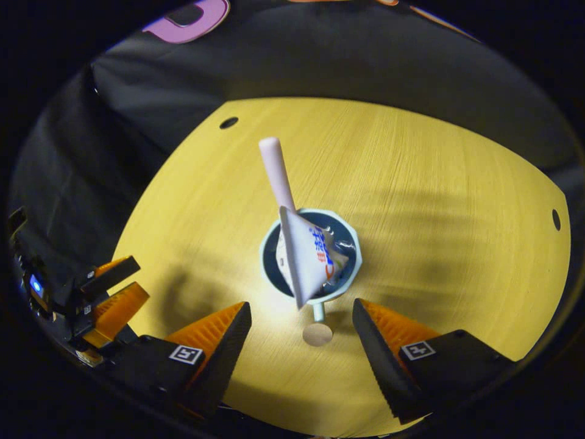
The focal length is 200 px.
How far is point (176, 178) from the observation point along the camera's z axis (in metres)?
0.370

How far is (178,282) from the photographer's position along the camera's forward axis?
0.871 feet

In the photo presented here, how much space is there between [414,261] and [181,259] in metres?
0.341

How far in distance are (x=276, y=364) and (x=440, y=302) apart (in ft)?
0.719

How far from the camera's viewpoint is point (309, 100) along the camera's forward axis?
38.2 centimetres

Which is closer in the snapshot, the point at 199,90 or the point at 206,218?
the point at 206,218

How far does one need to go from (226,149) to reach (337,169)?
0.236 m

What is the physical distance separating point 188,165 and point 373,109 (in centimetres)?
42.0

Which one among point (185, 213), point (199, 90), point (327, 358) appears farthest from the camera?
point (199, 90)

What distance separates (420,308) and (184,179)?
47.1cm

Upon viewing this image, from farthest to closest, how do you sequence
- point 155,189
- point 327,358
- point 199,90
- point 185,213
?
point 199,90 → point 155,189 → point 185,213 → point 327,358

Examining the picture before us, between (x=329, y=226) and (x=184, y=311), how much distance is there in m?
0.270

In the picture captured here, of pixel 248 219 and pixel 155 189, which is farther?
pixel 155 189

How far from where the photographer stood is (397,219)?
0.223m

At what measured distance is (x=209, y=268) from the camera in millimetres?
262

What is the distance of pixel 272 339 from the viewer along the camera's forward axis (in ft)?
0.650

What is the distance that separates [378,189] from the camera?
24.7 centimetres

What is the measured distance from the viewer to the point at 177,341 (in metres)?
0.072

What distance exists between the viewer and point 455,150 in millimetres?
238

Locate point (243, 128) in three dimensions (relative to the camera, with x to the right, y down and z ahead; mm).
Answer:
(-111, -231, 386)

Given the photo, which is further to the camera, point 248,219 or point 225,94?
point 225,94

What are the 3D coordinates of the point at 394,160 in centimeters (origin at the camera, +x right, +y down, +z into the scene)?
(15.6, -10.5, 26.0)

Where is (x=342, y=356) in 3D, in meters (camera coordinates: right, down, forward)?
(0.056, 0.179, 0.167)
